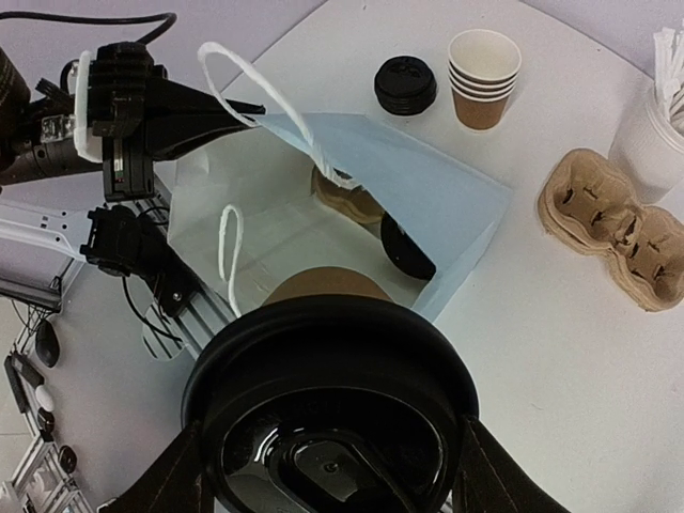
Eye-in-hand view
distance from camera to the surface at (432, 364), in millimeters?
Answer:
89
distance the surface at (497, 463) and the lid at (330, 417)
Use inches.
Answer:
1.5
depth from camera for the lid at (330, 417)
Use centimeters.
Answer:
8.0
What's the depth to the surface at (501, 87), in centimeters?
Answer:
35.9
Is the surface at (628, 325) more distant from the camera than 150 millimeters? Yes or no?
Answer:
Yes
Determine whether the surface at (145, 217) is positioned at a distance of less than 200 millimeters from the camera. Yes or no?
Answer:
No
